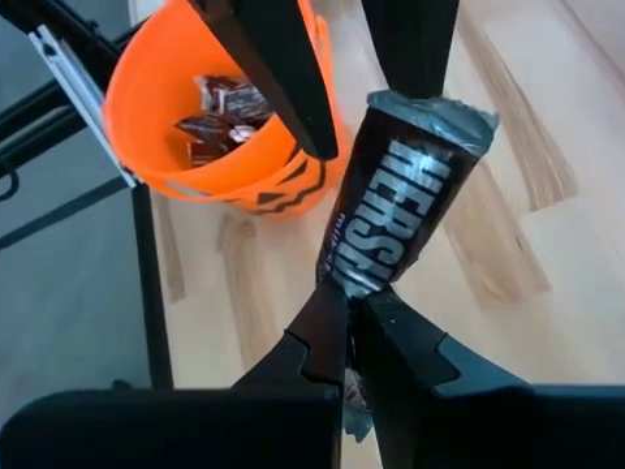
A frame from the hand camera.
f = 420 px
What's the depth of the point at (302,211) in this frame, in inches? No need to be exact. Looking through the camera, the point at (302,211) is about 13 inches away.
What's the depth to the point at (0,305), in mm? The distance between the lens and the point at (0,305) is 1750 millimetres.
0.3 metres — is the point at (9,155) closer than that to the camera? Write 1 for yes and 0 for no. 0
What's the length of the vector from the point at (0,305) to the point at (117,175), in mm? The vector from the point at (0,305) to the point at (117,175) has a length of 724 millimetres.
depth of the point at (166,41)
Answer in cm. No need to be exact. Measured from the camera, the point at (166,41) is 30 centimetres away.
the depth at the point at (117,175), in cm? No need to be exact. The distance between the lens and the point at (117,175) is 171 centimetres.
